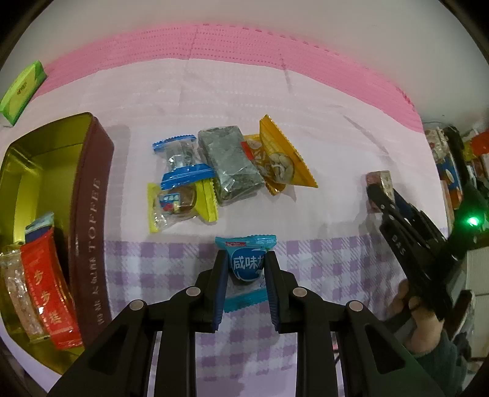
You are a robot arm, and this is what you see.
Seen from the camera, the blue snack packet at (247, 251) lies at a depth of 12 centimetres.
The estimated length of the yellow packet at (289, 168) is 6 centimetres.
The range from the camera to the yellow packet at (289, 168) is 14 centimetres.
